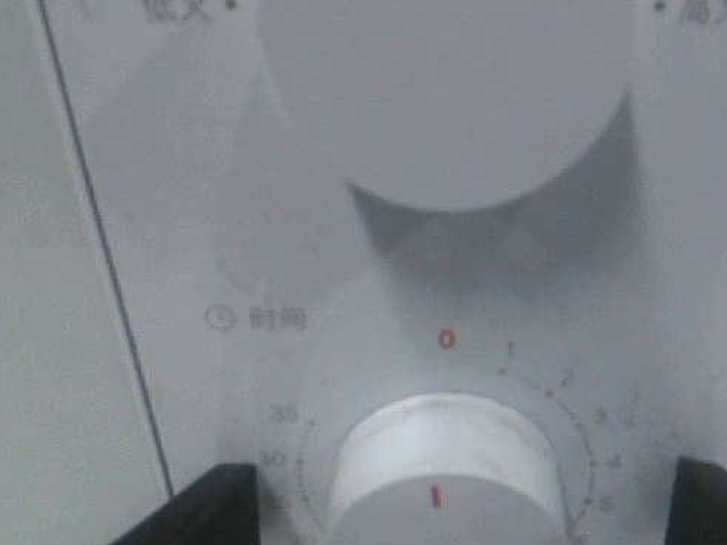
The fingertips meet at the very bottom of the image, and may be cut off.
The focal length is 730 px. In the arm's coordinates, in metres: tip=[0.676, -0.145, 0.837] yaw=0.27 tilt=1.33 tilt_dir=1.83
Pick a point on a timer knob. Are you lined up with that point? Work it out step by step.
Timer knob: pixel (443, 516)
Going straight down, the gripper lands at: (462, 514)
Error right in the picture ≈ -0.004 m
Error up in the picture ≈ -0.008 m
Picture right, in the arm's axes = (cos(yaw), sin(yaw)) = (cos(0.27), sin(0.27)) = (0.964, 0.267)
Picture up, in the arm's axes = (-sin(yaw), cos(yaw)) = (-0.267, 0.964)
Move = error right · picture right + error up · picture up = -0.004 · (0.964, 0.267) + (-0.008) · (-0.267, 0.964) = (-0.002, -0.009) m
Target = tip + move = (0.676, -0.145) + (-0.002, -0.009) = (0.674, -0.154) m
Length of the move = √((-0.002)² + (-0.009)²) = 0.009 m
Lined up (within 0.02 m)? 0.009 < 0.02, so yes
